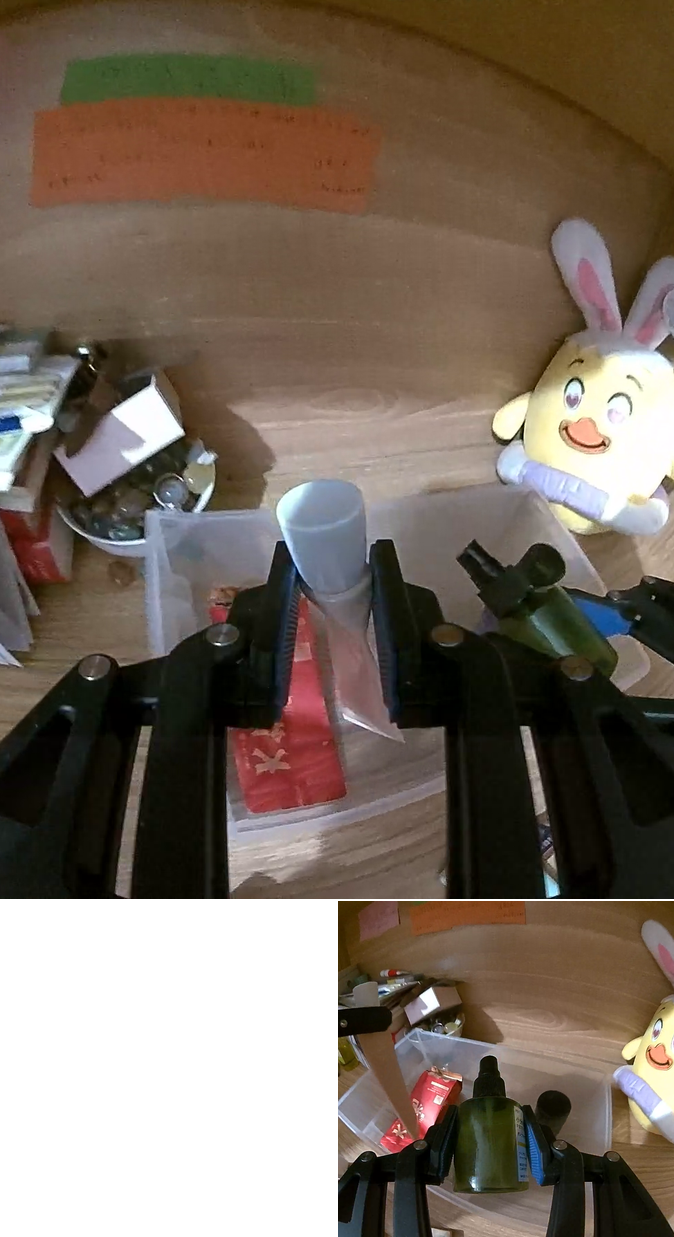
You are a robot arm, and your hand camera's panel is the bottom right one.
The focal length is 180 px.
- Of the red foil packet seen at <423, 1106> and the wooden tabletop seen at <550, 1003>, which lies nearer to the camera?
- The red foil packet.
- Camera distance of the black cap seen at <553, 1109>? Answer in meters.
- About 0.123 meters.
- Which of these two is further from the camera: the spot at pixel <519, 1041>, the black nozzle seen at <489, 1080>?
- The spot at pixel <519, 1041>.
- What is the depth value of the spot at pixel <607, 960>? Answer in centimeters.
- About 19.4 centimeters.
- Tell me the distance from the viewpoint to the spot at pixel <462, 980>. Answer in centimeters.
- About 28.3 centimeters.
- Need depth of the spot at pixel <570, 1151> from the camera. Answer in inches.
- About 2.9 inches.
